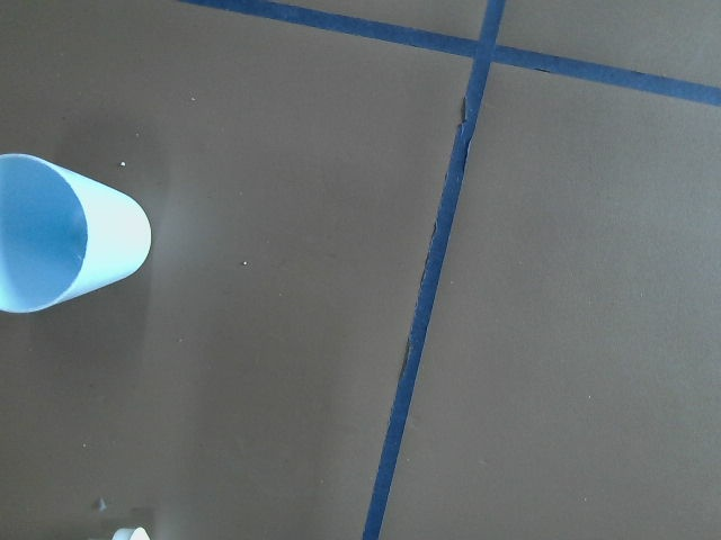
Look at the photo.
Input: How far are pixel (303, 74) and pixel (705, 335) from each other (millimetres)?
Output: Best guess: 289 mm.
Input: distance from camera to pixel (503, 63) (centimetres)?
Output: That's 31.0 cm.
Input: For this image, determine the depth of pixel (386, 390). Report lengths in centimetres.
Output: Depth: 32.6 cm.
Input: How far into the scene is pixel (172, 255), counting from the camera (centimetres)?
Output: Close to 33.2 cm.
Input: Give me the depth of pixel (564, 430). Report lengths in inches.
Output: It's roughly 12.6 in from the lens.
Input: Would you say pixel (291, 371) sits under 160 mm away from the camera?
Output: No
